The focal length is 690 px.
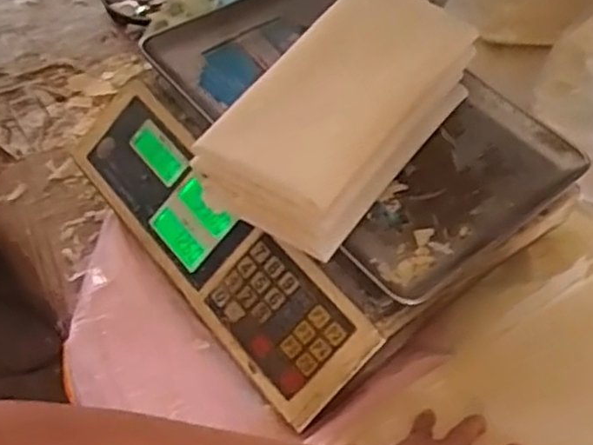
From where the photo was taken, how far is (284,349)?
0.52 meters

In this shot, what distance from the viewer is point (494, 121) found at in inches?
24.14

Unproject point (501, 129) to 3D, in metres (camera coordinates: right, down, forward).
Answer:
(0.178, -0.081, 0.608)

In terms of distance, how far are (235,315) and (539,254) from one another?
0.29m

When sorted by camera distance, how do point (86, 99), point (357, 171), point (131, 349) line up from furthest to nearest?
point (86, 99) → point (131, 349) → point (357, 171)

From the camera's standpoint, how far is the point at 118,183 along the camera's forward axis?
605 millimetres

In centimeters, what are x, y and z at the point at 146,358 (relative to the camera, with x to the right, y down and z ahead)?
(-11.7, 10.6, 53.6)

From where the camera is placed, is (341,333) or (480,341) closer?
(341,333)

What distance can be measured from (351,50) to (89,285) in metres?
0.29

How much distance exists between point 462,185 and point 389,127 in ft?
0.32

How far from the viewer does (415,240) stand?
0.52 m

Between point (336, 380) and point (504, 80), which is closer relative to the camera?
point (336, 380)

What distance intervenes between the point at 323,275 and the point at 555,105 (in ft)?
1.12

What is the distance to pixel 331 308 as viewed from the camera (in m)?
0.52

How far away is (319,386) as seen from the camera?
1.667 ft

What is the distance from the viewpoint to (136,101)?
0.62 meters

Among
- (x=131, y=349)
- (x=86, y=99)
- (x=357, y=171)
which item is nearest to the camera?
(x=357, y=171)

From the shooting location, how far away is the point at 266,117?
0.51 meters

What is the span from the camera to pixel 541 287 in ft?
2.01

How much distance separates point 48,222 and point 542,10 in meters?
0.62

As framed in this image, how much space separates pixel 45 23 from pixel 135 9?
120mm

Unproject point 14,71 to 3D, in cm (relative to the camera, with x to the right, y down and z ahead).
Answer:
(-34.7, -18.6, 83.6)

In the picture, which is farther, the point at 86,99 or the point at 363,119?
the point at 86,99
